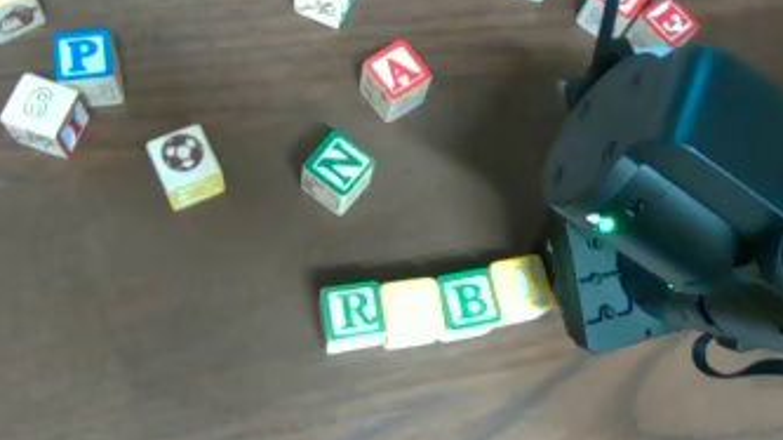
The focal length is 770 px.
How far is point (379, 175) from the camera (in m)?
0.45
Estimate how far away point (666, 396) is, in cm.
43.6
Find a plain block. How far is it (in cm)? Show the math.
Pixel: (184, 158)
Opposite edges: (171, 131), (202, 200)
Size in pixels = √((202 − 171)² + (200 − 131)²) = 76 px
Real size ≈ 4.0 cm
Depth = focal length × real size ÷ size in pixels = 770 × 4.0 ÷ 76 = 40.5 cm
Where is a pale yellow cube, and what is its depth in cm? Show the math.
Pixel: (523, 292)
Opposite edges: (516, 257), (530, 321)
Size in pixels = √((530 − 516)² + (321 − 257)²) = 66 px
Real size ≈ 3.5 cm
Depth = focal length × real size ÷ size in pixels = 770 × 3.5 ÷ 66 = 40.8 cm
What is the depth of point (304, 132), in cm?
44.9
